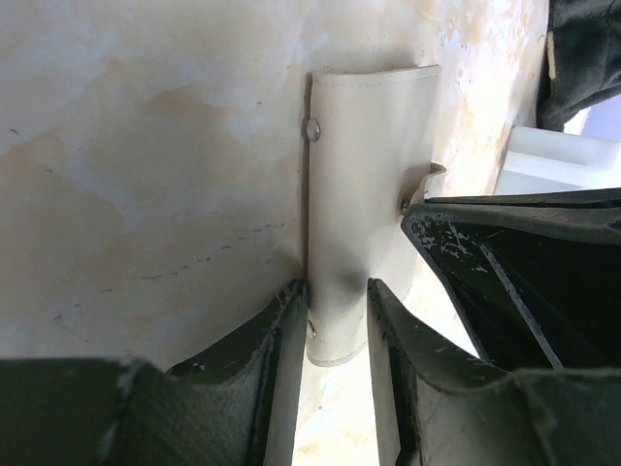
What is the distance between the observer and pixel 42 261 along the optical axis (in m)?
0.083

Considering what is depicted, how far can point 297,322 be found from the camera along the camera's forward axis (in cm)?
12.3

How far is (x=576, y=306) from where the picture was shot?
103 mm

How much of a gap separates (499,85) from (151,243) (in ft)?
0.799

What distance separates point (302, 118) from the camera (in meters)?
0.128

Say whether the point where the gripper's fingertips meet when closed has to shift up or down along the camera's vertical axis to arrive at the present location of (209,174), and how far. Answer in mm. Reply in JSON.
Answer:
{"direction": "up", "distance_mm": 34}

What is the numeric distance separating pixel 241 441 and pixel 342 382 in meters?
0.160

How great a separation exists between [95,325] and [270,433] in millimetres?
49

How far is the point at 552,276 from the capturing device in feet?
0.351

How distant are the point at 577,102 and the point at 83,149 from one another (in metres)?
0.383

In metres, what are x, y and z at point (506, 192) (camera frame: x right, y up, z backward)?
(0.155, 0.032, -0.322)

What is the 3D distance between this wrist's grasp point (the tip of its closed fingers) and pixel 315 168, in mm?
43

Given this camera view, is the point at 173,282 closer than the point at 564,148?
Yes

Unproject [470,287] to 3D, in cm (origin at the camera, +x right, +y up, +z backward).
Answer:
(5.2, -1.8, -13.5)

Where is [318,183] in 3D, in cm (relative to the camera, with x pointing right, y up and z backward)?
(0.3, 1.6, -13.4)

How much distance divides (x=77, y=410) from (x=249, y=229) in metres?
0.094

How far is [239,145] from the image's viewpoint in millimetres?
112

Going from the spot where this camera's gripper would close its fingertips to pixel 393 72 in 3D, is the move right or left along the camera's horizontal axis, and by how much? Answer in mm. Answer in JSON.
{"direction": "right", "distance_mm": 18}

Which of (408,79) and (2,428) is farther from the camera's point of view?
(408,79)

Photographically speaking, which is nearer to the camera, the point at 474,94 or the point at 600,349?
the point at 600,349

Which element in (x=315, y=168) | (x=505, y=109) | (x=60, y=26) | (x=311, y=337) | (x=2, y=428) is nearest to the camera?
(x=2, y=428)

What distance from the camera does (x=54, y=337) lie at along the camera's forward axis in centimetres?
8.9

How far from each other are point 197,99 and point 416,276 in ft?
0.597

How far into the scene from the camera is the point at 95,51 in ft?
0.259

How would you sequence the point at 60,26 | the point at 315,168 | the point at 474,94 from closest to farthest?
the point at 60,26 < the point at 315,168 < the point at 474,94

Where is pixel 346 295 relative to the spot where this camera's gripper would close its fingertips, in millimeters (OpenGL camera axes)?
(5, -4, -6)

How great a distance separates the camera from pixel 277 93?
117 mm
